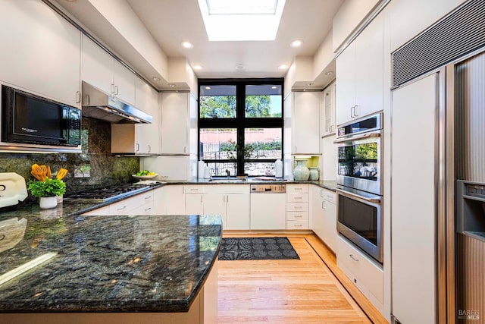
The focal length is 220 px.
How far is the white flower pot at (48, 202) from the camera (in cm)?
168.6
